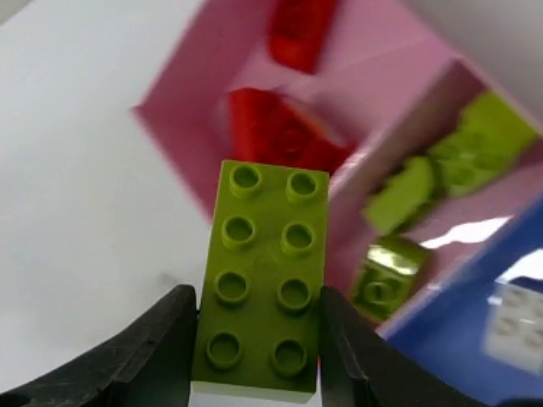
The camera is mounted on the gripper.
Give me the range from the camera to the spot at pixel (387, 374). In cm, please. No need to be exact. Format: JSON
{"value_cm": 9}
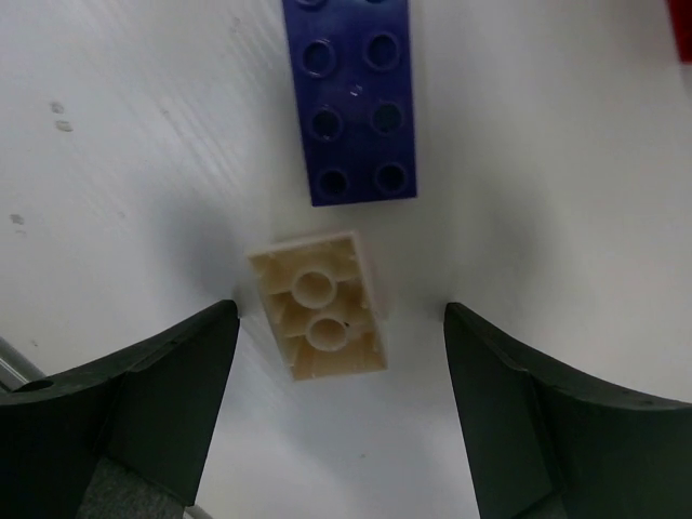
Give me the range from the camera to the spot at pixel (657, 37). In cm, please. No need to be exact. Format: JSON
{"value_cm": 11}
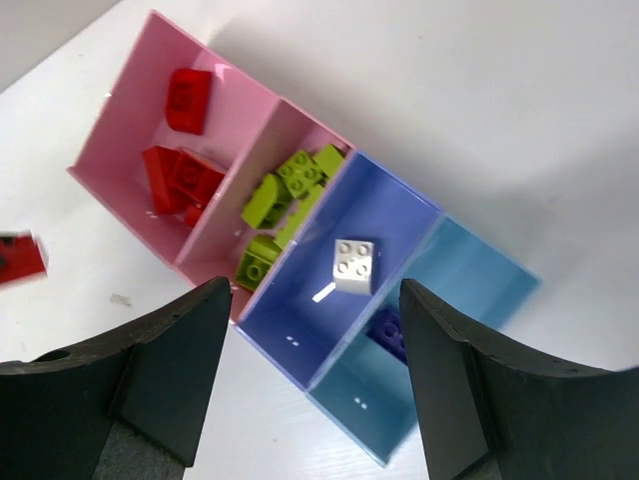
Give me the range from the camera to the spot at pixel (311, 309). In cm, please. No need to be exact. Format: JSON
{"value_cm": 36}
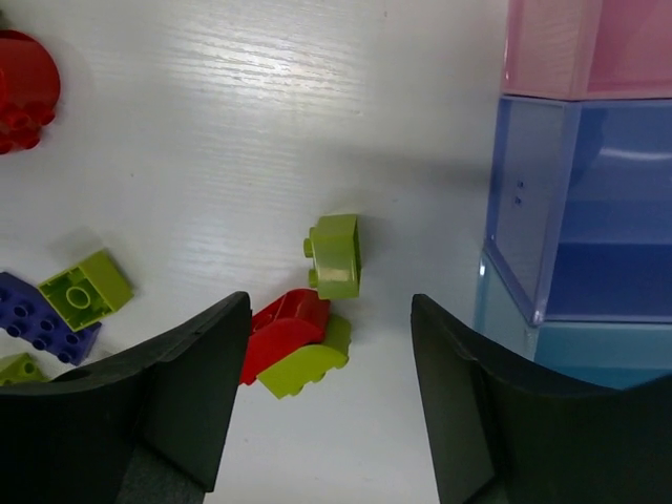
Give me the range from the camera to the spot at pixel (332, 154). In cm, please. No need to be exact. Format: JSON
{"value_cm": 20}
